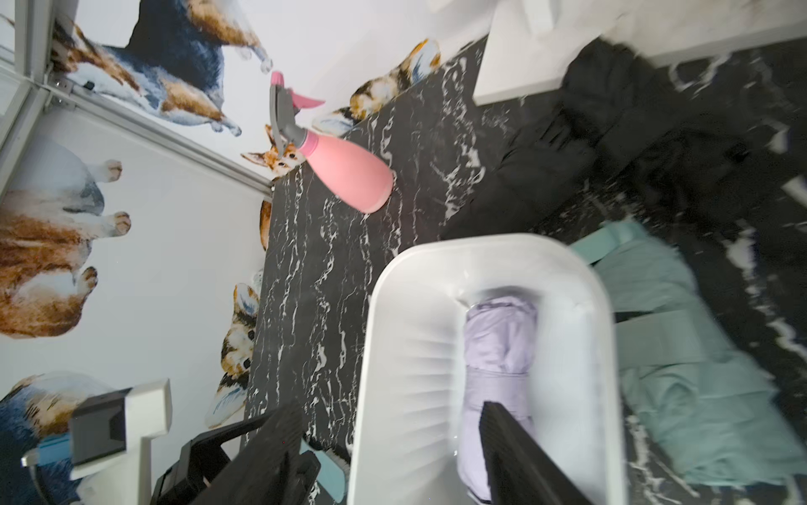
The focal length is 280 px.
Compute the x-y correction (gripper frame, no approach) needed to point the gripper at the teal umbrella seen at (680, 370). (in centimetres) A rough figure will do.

18 cm to the right / 5 cm down

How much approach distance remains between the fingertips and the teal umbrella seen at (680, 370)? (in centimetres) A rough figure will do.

roughly 7 cm

